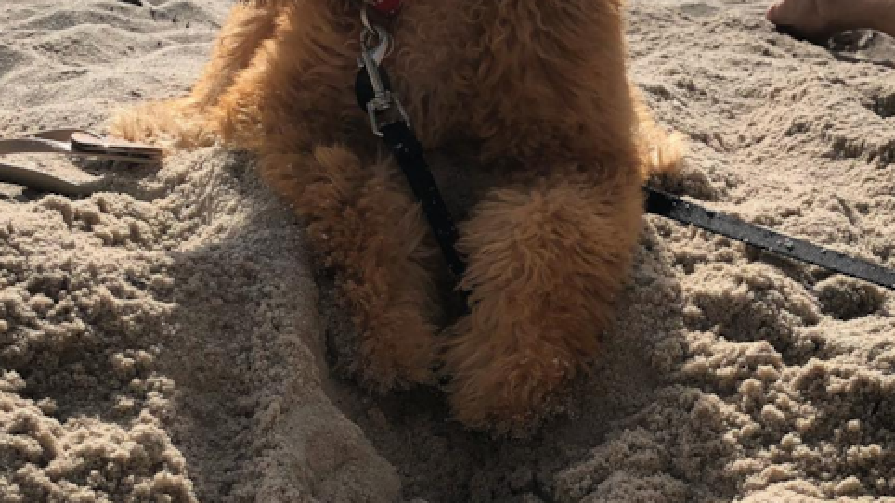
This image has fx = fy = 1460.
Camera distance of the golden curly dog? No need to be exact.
The golden curly dog has a depth from the camera of 41 in.

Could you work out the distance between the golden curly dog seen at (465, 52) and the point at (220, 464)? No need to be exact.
The 3D distance between the golden curly dog seen at (465, 52) and the point at (220, 464) comes to 15 in.

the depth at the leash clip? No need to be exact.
Along the camera's viewing axis, the leash clip is 41 in out.

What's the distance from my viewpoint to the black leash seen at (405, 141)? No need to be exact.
Measured from the camera, the black leash seen at (405, 141) is 41 in away.

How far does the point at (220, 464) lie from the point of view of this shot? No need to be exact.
The point at (220, 464) has a depth from the camera of 34 in.

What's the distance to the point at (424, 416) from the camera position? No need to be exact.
The point at (424, 416) lies at roughly 40 in from the camera.

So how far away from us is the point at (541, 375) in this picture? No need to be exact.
The distance from the camera to the point at (541, 375) is 38 in.

